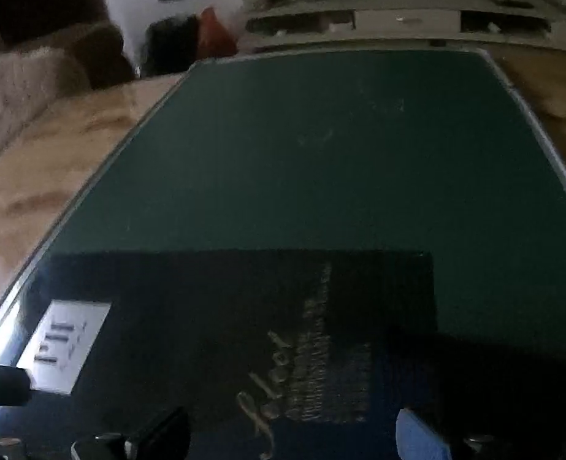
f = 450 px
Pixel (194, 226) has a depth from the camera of 42.8 cm.
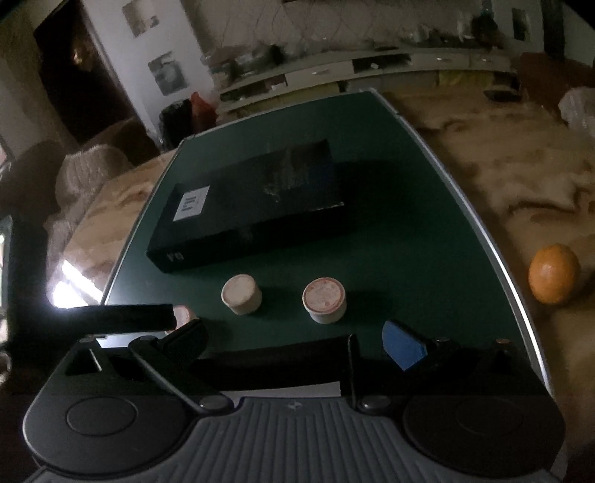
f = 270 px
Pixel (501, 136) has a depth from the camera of 39.7 cm.
